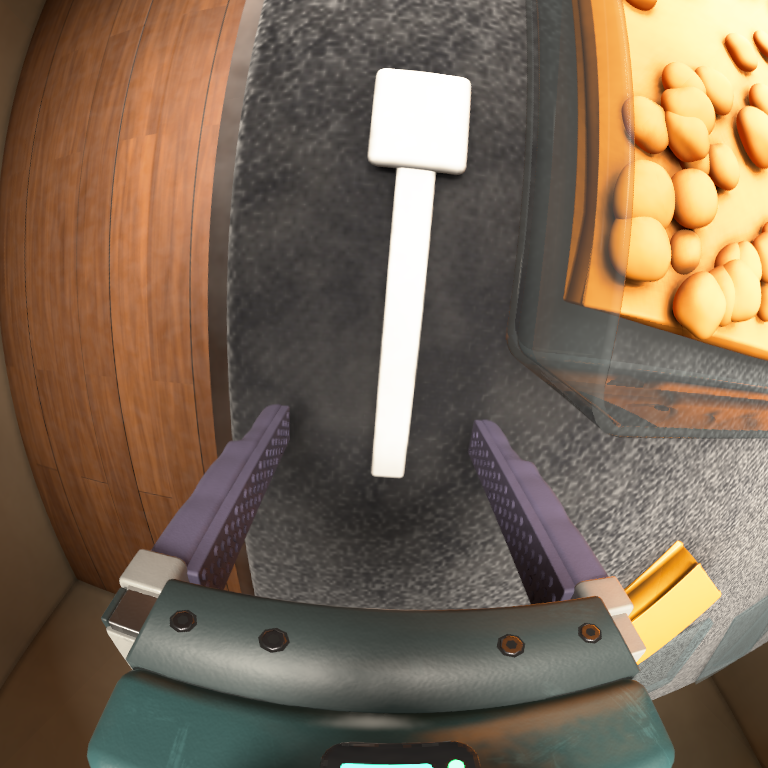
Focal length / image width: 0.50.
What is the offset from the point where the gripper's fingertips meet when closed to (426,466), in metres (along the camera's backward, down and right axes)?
(-0.038, 0.025, 0.025)

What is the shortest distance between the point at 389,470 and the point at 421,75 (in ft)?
0.651

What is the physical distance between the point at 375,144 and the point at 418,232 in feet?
0.148

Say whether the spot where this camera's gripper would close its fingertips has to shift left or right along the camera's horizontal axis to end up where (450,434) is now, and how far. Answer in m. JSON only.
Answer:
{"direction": "right", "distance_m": 0.036}

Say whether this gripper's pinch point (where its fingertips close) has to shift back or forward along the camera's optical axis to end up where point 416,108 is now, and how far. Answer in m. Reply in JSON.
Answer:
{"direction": "back", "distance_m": 0.028}

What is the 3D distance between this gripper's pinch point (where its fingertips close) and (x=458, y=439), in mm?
53

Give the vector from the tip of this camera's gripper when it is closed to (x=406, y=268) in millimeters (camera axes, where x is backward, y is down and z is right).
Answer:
(0, -73, 11)

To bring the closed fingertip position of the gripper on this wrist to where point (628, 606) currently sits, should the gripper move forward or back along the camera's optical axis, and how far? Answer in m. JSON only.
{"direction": "back", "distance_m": 0.105}

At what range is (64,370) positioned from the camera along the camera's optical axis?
937mm

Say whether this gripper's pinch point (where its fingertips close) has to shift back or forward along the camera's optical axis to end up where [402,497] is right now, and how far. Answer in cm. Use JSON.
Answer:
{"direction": "forward", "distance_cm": 4.4}

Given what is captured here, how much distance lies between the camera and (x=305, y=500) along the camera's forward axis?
21.2 centimetres

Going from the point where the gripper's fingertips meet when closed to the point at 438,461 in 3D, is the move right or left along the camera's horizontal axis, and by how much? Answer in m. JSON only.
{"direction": "right", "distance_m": 0.031}

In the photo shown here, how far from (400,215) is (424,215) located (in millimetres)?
11

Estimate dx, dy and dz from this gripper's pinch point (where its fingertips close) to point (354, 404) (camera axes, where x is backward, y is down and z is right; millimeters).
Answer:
(-26, -10, -14)

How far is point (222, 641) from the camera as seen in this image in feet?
0.146

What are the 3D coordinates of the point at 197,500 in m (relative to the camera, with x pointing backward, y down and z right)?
(-0.092, 0.032, -0.051)

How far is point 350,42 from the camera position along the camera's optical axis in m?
0.134

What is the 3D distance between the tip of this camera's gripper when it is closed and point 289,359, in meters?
0.059

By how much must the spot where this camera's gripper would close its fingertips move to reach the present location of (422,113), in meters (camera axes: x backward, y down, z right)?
(0.027, -0.141, 0.018)

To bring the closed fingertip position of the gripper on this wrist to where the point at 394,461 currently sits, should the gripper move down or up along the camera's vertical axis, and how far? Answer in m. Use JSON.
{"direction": "down", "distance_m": 0.020}
